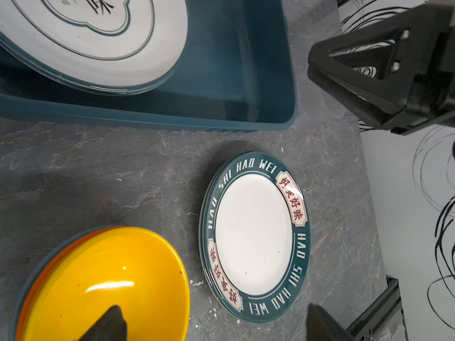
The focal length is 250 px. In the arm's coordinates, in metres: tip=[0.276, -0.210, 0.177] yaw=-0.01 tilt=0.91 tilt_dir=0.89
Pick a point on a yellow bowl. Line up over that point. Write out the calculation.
Yellow bowl: at (125, 269)
Where the gripper would land: (107, 273)
Gap right in the picture ≈ 0.013 m
Gap up in the picture ≈ 0.002 m
Picture right, in the arm's axes = (cos(yaw), sin(yaw)) = (cos(-0.01), sin(-0.01)) = (1.000, -0.010)
Picture up, in the arm's axes = (-sin(yaw), cos(yaw)) = (0.010, 1.000)
Move = gap right × picture right + gap up × picture up = 0.013 × (1.000, -0.010) + 0.002 × (0.010, 1.000) = (0.013, 0.002) m
Target = tip + move = (0.276, -0.210) + (0.013, 0.002) = (0.289, -0.208) m
Length of the move = √(0.013² + 0.002²) = 0.013 m
Lined up already (within 0.02 m)? 0.013 < 0.02, so yes
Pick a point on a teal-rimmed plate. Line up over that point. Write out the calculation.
Teal-rimmed plate: at (253, 217)
Where the gripper would land: (107, 273)
Gap right in the picture ≈ 0.200 m
Gap up in the picture ≈ 0.044 m
Picture right, in the arm's axes = (cos(yaw), sin(yaw)) = (cos(-0.01), sin(-0.01)) = (1.000, -0.010)
Picture up, in the arm's axes = (-sin(yaw), cos(yaw)) = (0.010, 1.000)
Move = gap right × picture right + gap up × picture up = 0.200 × (1.000, -0.010) + 0.044 × (0.010, 1.000) = (0.200, 0.042) m
Target = tip + move = (0.276, -0.210) + (0.200, 0.042) = (0.476, -0.168) m
Length of the move = √(0.200² + 0.042²) = 0.204 m
Lined up already (within 0.02 m)? 0.204 ≥ 0.02, so no
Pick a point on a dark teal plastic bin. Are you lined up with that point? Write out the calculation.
Dark teal plastic bin: at (230, 87)
Where the gripper would land: (107, 273)
Gap right in the picture ≈ 0.163 m
Gap up in the picture ≈ 0.216 m
Picture right, in the arm's axes = (cos(yaw), sin(yaw)) = (cos(-0.01), sin(-0.01)) = (1.000, -0.010)
Picture up, in the arm's axes = (-sin(yaw), cos(yaw)) = (0.010, 1.000)
Move = gap right × picture right + gap up × picture up = 0.163 × (1.000, -0.010) + 0.216 × (0.010, 1.000) = (0.165, 0.214) m
Target = tip + move = (0.276, -0.210) + (0.165, 0.214) = (0.441, 0.004) m
Length of the move = √(0.165² + 0.214²) = 0.270 m
Lined up (within 0.02 m)? 0.270 ≥ 0.02, so no
